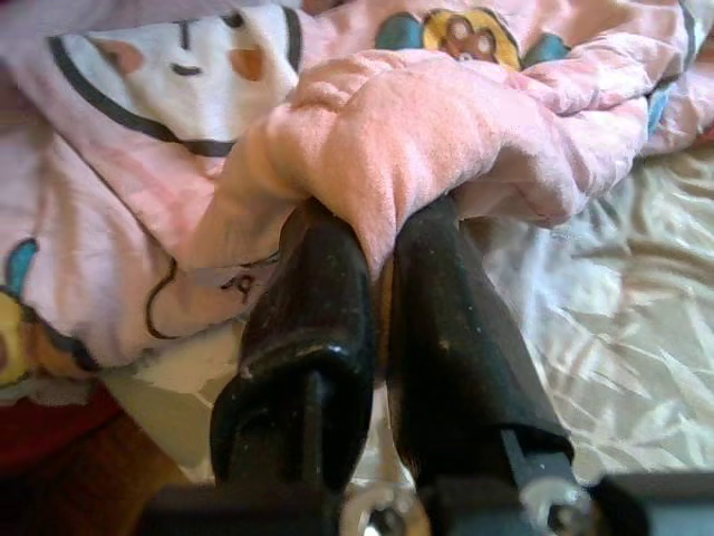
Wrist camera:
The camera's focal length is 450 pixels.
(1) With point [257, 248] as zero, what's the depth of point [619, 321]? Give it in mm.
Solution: around 176 mm
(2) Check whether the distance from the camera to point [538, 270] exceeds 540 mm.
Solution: no
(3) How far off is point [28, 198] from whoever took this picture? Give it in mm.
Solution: around 263 mm
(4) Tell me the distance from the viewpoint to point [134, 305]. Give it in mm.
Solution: around 272 mm
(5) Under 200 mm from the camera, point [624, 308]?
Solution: no
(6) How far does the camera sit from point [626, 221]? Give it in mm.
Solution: around 338 mm
